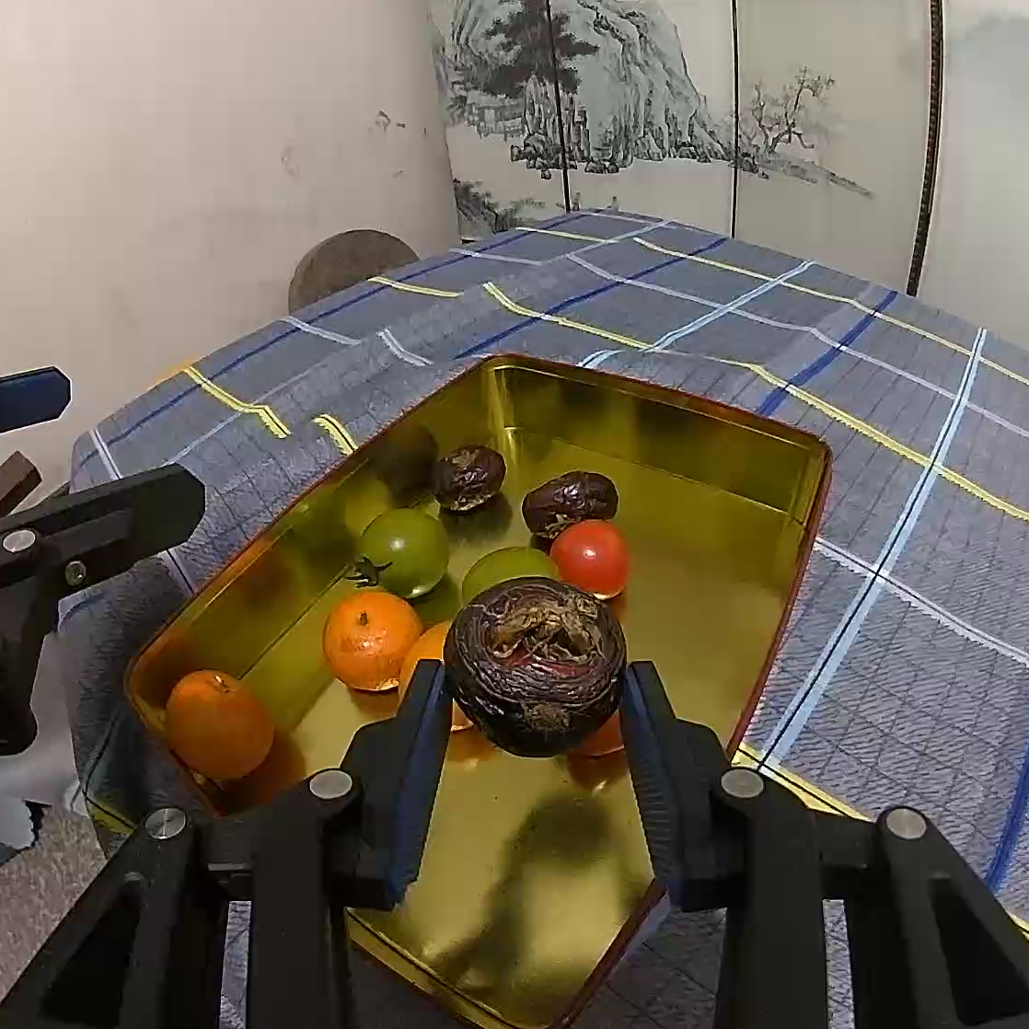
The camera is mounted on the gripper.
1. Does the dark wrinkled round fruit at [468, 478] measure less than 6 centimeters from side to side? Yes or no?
Yes
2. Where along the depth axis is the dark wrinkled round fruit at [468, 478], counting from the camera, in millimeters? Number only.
254
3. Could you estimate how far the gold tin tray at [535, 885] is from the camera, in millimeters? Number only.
148
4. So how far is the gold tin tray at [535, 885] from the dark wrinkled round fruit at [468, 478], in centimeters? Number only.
17.2
